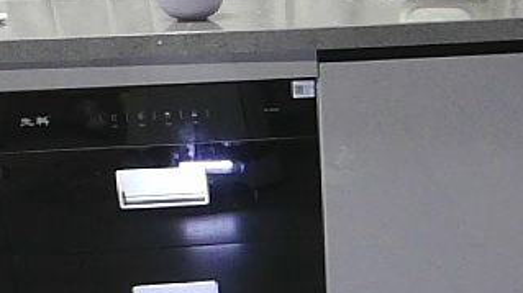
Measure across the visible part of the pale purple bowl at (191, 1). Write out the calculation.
True size ≈ 11.5 cm
Edge pixels: (156, 1), (220, 1)
Size in the image = 220 − 156 = 64 px
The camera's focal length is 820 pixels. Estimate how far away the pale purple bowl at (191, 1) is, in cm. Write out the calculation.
Depth = focal length × true size ÷ size in the image = 820 × 11.5 ÷ 64 = 147.3 cm
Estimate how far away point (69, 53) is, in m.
1.391
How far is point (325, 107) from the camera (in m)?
1.474
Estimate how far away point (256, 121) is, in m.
1.479
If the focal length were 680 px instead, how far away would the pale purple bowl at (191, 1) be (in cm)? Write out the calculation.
Depth = focal length × true size ÷ size in the image = 680 × 11.5 ÷ 64 = 122.2 cm
